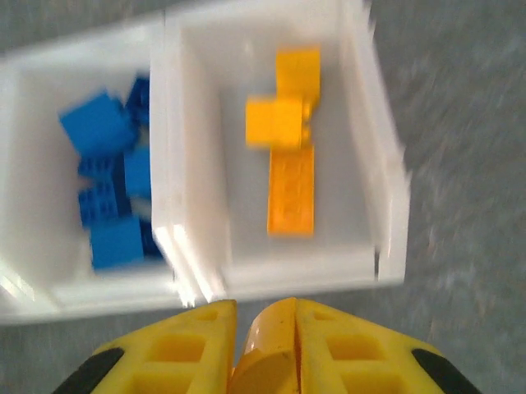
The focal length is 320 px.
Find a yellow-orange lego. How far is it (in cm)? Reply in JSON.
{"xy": [274, 119], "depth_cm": 21.3}
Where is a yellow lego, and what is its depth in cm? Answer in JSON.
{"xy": [291, 178], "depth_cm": 22.8}
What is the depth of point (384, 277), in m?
0.183
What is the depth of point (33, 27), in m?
0.345
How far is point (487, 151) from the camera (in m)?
0.221
